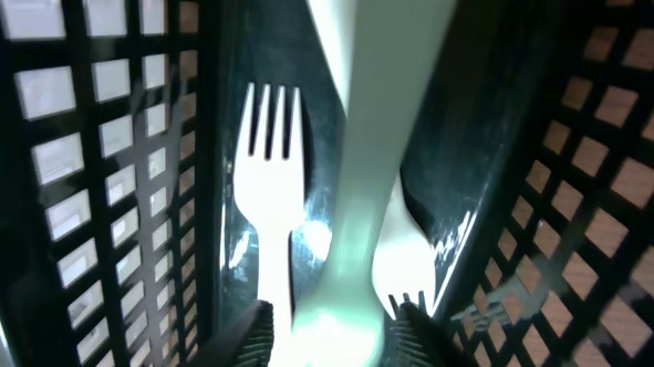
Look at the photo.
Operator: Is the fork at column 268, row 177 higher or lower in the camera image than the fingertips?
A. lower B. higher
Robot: B
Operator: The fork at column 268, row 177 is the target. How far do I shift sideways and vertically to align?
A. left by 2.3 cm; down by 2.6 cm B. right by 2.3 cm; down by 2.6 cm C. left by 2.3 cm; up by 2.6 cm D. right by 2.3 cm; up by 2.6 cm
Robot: C
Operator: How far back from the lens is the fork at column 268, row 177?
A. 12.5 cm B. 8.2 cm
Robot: A
